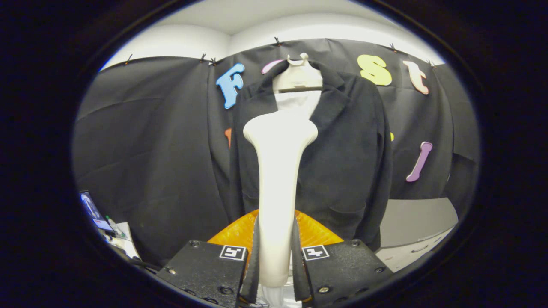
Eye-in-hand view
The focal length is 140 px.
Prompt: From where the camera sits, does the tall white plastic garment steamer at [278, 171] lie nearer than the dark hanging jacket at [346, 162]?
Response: Yes

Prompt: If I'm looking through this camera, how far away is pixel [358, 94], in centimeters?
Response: 24.9 centimeters

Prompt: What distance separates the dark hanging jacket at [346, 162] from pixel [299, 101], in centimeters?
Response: 18.8 centimeters

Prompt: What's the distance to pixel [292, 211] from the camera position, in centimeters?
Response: 11.8 centimeters

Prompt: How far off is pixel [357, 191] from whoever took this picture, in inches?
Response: 10.3 inches

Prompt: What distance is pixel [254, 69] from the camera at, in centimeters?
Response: 72.1 centimeters

